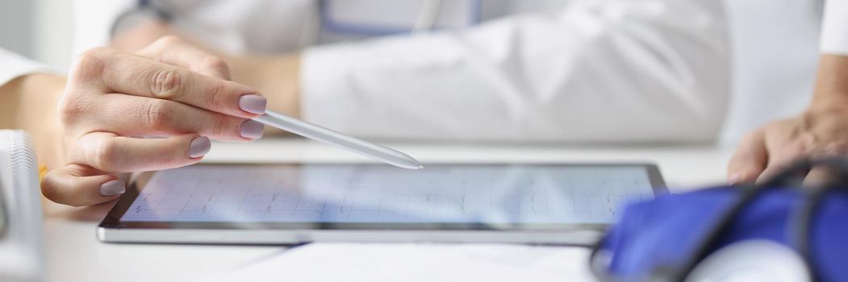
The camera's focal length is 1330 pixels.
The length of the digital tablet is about 0.27m.
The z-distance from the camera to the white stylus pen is 0.60m.
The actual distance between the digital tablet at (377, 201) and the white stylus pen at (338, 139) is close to 0.05m.
